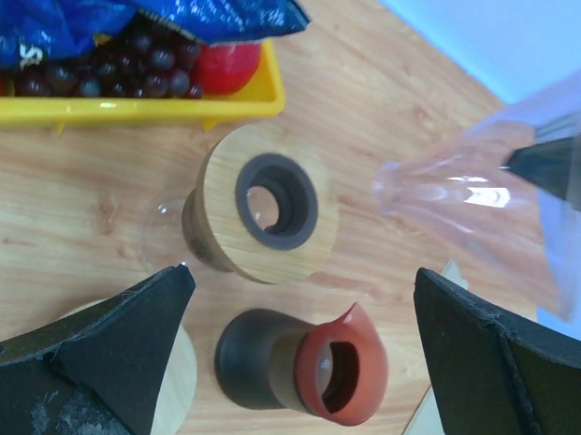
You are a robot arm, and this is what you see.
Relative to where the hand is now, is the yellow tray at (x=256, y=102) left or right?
left
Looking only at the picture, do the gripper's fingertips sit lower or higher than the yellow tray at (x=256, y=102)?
lower
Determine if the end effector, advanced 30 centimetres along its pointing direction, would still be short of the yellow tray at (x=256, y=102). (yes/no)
no
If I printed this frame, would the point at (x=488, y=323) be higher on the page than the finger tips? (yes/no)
no
